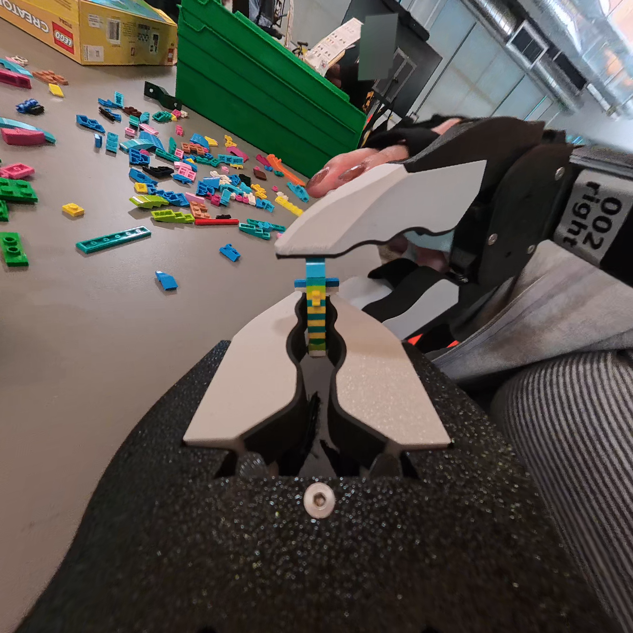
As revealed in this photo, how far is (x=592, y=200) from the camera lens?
0.413ft

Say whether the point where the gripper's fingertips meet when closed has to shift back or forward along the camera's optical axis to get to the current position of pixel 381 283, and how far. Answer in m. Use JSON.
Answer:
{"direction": "forward", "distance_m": 0.023}

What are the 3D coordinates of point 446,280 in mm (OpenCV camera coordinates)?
(69, -19, 141)

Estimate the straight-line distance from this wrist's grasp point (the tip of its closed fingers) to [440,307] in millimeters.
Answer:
71

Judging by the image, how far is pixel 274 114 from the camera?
418 mm

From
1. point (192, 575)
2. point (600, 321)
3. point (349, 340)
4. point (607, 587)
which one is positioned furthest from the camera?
point (600, 321)

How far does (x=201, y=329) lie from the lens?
0.175 metres

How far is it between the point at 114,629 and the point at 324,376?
0.559 feet

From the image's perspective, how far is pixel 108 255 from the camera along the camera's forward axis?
175 millimetres

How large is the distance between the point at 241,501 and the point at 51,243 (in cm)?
19.9

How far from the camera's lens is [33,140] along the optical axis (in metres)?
0.201

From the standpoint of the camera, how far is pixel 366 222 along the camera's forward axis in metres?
0.100

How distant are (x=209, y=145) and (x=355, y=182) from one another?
0.357 m

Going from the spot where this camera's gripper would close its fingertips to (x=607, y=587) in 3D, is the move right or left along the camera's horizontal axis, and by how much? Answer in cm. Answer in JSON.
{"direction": "right", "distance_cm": 14.5}

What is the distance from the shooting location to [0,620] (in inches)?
3.04

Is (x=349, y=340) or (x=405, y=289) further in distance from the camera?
(x=405, y=289)

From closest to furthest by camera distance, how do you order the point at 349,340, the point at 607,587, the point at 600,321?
the point at 349,340 < the point at 607,587 < the point at 600,321

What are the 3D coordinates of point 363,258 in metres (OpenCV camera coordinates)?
(0.068, -0.083, 0.382)

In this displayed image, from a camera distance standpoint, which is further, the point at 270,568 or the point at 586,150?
the point at 586,150

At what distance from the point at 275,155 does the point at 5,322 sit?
45.0 cm

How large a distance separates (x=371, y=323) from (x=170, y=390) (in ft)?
0.237

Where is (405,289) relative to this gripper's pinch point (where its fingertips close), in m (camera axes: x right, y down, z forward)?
(0.048, -0.005, 0.001)

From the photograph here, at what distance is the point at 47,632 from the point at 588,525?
230 millimetres

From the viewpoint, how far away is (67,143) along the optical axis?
8.75 inches

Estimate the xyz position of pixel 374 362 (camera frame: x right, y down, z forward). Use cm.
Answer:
(1.9, 1.5, 8.6)

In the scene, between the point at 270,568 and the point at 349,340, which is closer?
the point at 270,568

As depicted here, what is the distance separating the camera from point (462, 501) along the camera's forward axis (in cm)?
5.3
